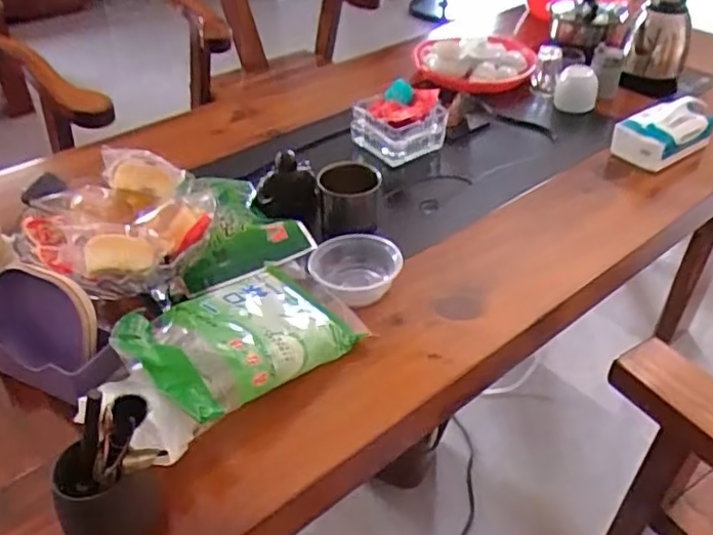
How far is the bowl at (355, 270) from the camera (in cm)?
79.5
